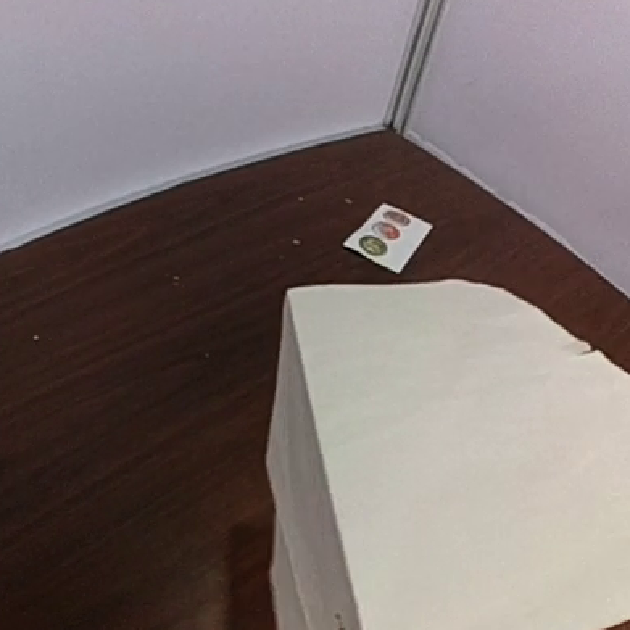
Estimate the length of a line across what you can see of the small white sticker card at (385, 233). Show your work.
Real span ~ 6.7 cm
Opposite edges: (364, 222), (415, 250)
Span in pixels = sqrt((415 - 364)**2 + (250 - 222)**2) = 58 px
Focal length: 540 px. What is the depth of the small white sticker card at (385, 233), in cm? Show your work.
Depth = focal length * real span / span in pixels = 540 * 6.7 / 58 = 62.4 cm
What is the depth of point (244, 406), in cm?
41.8
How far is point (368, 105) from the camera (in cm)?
76.3
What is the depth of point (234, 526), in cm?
35.6
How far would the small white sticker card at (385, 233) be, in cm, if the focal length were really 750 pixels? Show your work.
Depth = focal length * real span / span in pixels = 750 * 6.7 / 58 = 86.6 cm
